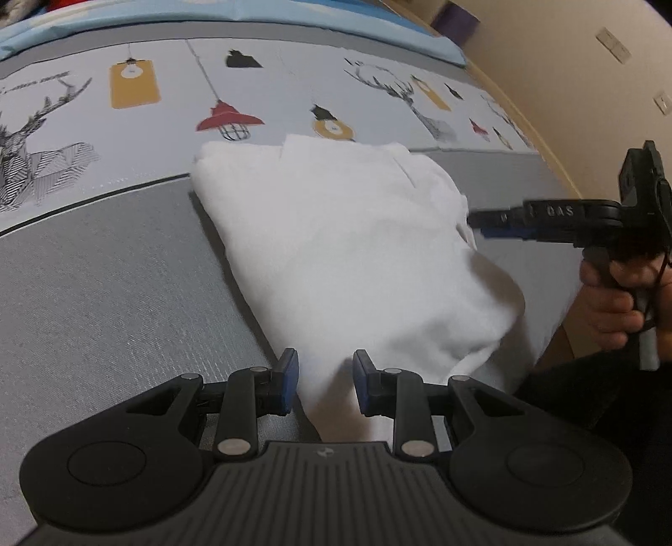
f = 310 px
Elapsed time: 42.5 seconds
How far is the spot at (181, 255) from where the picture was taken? 0.211 m
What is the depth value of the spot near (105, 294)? 0.175 m
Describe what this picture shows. A white piece of fabric lies on a grey surface with a printed band of deer and lamps, with a black gripper in front and another black device held by a person on the right.
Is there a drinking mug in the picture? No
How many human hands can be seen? One
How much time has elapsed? 42.5 seconds
